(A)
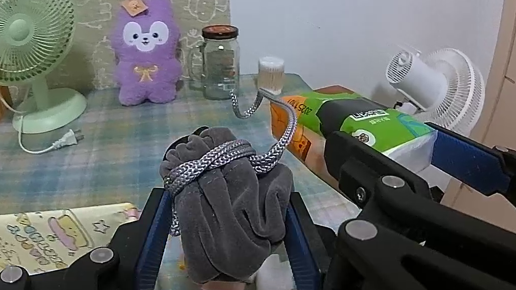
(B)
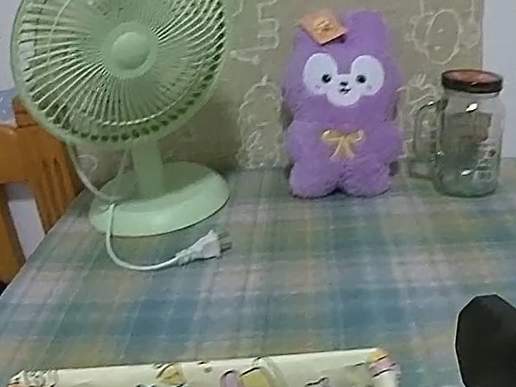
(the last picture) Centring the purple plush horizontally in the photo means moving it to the left.
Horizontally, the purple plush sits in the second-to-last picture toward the left.
